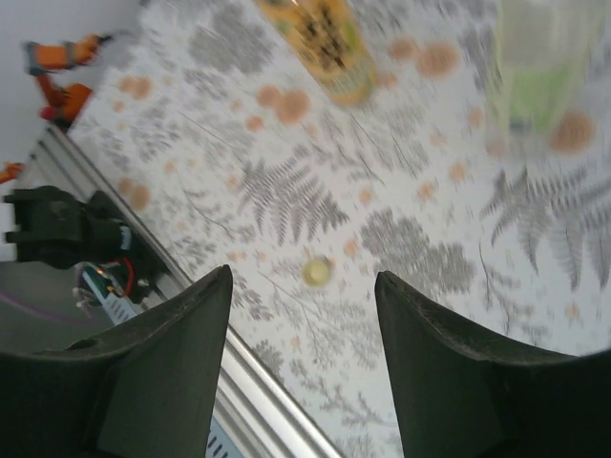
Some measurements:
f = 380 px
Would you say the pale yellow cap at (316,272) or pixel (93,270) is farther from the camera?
Pixel (93,270).
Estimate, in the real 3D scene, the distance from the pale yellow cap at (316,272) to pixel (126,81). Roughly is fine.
Roughly 18 in.
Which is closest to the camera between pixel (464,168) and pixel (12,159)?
Pixel (464,168).
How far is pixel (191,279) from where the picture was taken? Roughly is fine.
Roughly 19 in.
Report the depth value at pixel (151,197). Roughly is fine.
Roughly 21 in.
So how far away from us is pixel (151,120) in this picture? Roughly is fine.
Roughly 23 in.
